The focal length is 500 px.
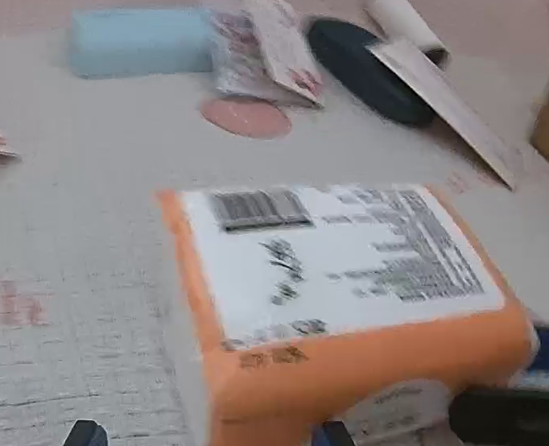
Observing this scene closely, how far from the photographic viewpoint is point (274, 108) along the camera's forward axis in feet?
1.069

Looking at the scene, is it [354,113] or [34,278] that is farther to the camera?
[354,113]

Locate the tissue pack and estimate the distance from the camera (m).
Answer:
(340, 319), 0.124 m

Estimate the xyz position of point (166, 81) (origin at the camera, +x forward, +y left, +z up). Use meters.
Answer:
(0.325, 0.071, 0.098)

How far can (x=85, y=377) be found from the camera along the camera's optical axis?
0.143 m

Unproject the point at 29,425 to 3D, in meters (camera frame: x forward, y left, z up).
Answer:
(0.124, 0.072, -0.058)

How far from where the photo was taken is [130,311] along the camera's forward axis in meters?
0.169

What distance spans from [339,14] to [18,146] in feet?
1.239

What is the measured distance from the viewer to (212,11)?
0.355 meters

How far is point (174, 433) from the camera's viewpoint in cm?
13.6

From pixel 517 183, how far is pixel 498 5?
1.330ft

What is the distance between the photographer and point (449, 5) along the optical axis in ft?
1.847

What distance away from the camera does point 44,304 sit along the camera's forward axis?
16.2 centimetres

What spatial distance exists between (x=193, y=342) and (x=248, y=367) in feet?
0.058

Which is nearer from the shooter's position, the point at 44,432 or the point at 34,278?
the point at 44,432

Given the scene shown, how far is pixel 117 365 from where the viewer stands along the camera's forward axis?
0.150 meters

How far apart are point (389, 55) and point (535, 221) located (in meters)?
0.155

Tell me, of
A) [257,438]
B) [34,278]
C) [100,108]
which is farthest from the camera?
[100,108]
